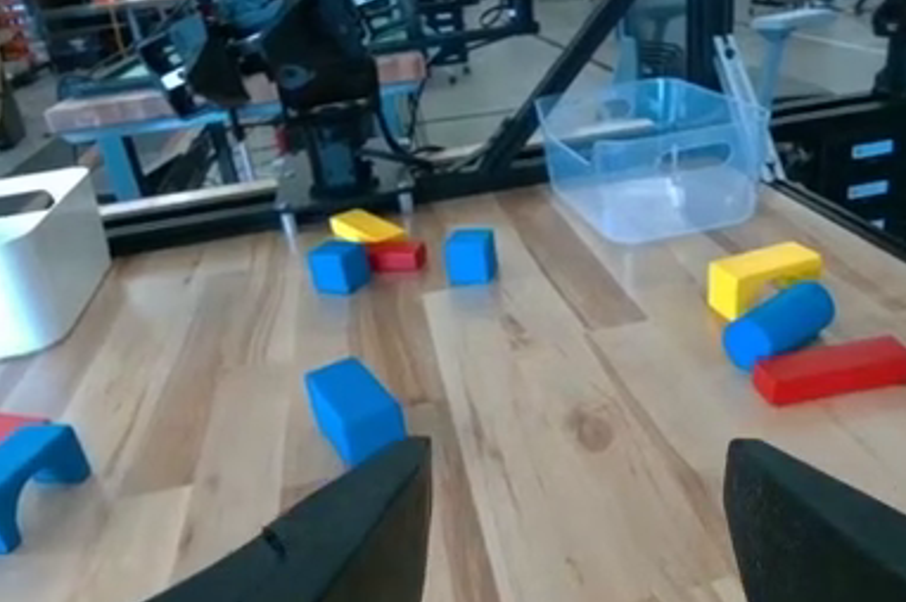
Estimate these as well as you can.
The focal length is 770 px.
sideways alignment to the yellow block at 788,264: right 5.8 in
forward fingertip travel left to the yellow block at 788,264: 13.9 in
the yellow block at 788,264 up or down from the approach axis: down
